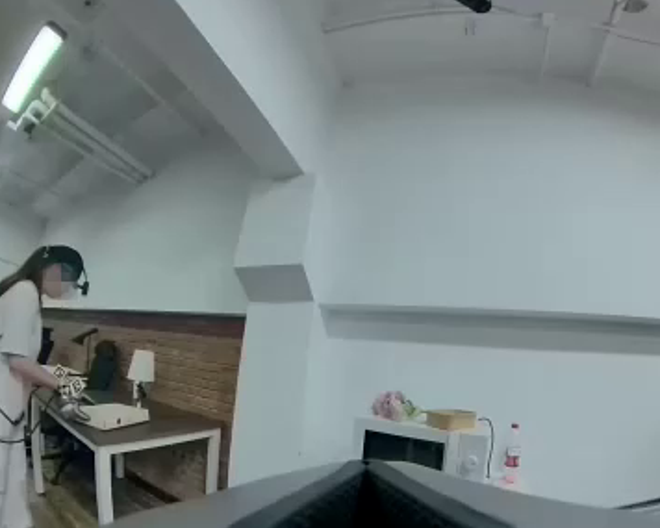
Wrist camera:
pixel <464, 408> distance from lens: 1.05 meters.
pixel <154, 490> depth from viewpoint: 1.56 meters.
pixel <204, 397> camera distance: 1.67 meters.
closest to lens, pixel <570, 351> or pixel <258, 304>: Pixel <570, 351>.
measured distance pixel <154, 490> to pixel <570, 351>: 2.92 meters.
